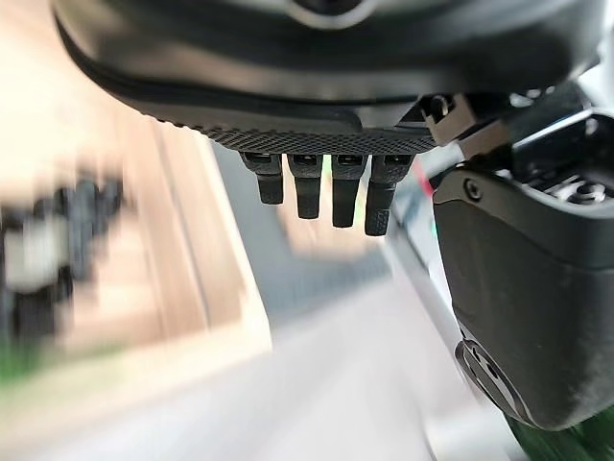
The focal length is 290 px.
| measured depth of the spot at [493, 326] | 0.08 m. |
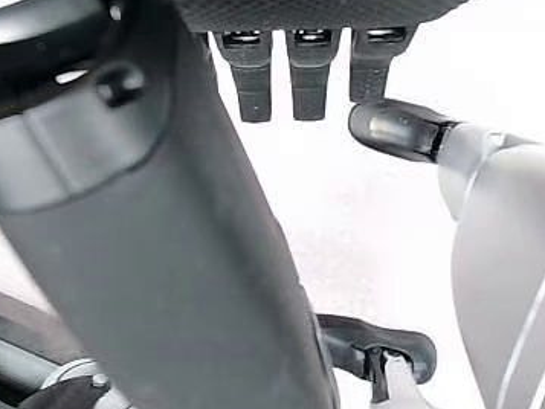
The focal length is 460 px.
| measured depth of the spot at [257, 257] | 0.08 m. |
